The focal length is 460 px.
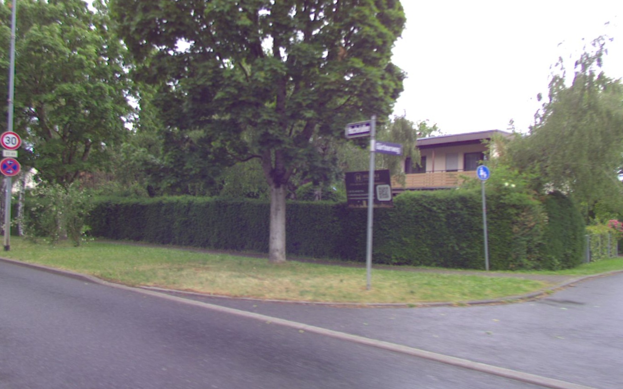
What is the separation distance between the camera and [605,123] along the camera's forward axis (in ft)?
51.2

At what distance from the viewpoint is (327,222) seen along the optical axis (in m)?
16.2

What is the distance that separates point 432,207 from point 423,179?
13.5 metres

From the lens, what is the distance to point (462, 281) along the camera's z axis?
10.1 m

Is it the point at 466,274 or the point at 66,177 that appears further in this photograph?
the point at 66,177

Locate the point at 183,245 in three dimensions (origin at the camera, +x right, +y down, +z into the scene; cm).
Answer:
(-604, 232, 2151)

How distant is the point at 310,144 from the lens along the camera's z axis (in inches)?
396

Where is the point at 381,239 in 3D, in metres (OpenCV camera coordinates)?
(2.23, 1.40, 14.80)

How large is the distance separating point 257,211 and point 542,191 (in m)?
10.8

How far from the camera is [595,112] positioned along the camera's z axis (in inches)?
602

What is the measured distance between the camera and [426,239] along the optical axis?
1468 cm

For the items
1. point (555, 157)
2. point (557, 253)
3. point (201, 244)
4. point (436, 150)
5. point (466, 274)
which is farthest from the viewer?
point (436, 150)

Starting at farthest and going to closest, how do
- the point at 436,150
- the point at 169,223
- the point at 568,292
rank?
the point at 436,150
the point at 169,223
the point at 568,292

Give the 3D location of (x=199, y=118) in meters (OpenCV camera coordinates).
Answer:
(-2.50, -1.65, 10.19)

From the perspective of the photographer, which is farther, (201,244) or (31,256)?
(201,244)

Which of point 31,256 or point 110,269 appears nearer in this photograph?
point 110,269

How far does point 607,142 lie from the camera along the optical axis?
15179 millimetres

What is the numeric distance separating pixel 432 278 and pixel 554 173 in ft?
24.4

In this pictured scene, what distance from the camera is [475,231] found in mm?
14798

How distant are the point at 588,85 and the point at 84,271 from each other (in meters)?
15.3

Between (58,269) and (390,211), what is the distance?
9468 mm

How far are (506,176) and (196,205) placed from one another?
13.2 meters

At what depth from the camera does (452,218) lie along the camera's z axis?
1478 cm
